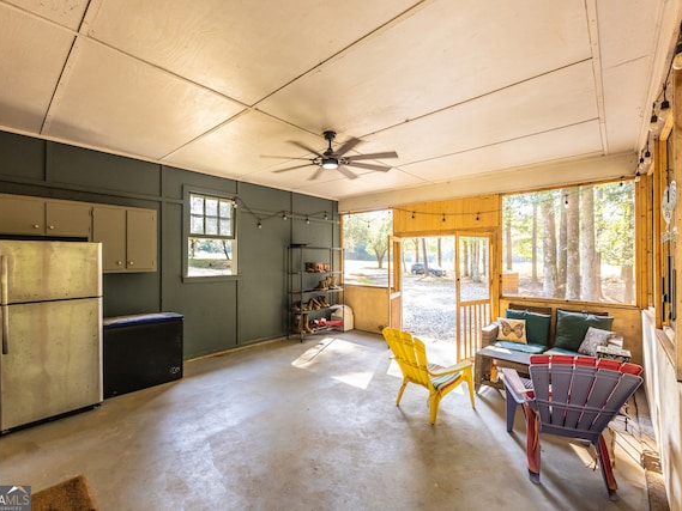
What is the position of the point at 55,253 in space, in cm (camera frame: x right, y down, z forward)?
(-269, -2, 286)

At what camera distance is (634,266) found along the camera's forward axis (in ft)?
12.6

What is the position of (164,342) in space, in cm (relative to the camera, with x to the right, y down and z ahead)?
(-218, 108, 376)

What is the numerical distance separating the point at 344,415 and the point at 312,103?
288cm

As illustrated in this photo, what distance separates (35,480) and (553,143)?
18.1 feet

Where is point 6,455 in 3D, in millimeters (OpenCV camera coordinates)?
(-2594, 1551, 2350)

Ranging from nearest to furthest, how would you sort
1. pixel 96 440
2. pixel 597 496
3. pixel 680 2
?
pixel 680 2
pixel 597 496
pixel 96 440

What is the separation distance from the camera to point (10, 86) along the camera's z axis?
2.34 meters

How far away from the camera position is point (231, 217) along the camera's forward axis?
5.14 meters

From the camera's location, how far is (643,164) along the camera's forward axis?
3.34 m

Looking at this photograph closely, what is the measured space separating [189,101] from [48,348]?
263 centimetres

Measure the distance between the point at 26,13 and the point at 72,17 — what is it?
0.24 metres

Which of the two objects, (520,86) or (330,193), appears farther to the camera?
(330,193)

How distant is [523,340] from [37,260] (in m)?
5.28

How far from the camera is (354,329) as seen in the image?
21.5 feet

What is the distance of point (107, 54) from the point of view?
1.96 metres

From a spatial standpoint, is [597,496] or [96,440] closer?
[597,496]

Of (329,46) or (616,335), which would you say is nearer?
(329,46)

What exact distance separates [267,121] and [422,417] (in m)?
3.21

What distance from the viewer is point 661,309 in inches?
106

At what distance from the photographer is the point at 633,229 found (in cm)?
396

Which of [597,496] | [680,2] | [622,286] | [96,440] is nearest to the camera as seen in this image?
[680,2]

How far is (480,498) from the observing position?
6.47 feet
